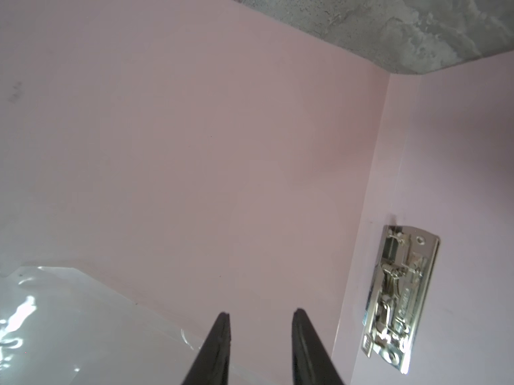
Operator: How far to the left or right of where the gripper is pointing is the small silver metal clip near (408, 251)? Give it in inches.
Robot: Right 4.4 inches.
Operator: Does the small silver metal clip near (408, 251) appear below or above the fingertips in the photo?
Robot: Above.
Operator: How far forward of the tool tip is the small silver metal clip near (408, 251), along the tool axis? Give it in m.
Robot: Approximately 0.065 meters.
